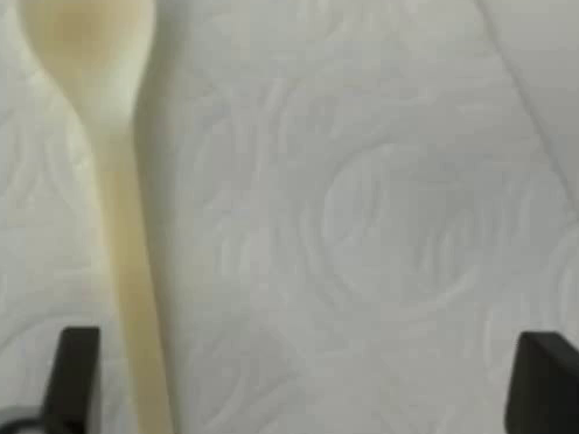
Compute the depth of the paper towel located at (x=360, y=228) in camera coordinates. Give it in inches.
9.7 in
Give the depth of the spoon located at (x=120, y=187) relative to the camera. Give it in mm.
229 mm
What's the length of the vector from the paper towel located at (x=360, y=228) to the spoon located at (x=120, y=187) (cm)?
6.8 cm
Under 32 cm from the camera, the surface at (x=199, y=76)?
yes
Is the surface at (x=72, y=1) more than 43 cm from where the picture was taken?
no
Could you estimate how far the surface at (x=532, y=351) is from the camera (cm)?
16.2 cm
